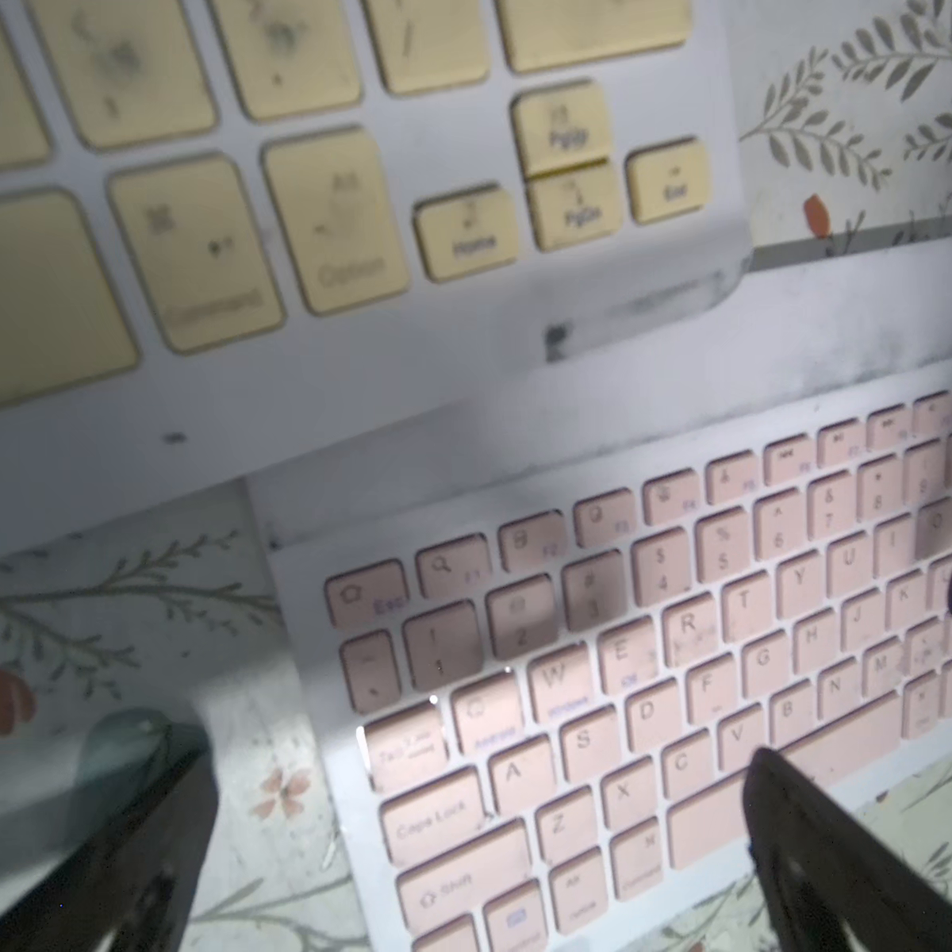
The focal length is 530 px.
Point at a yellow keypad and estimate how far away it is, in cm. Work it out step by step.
Pixel: (120, 44)
Opposite edges: (60, 84), (190, 40)
Apparent span = √((190 - 60)² + (84 - 40)²) = 137 px
True span ≈ 1.4 cm
Distance = focal length · true span / apparent span = 530 · 1.4 / 137 = 5.4 cm
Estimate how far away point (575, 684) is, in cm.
11.7
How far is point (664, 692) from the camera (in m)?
0.13
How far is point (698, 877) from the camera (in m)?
0.14
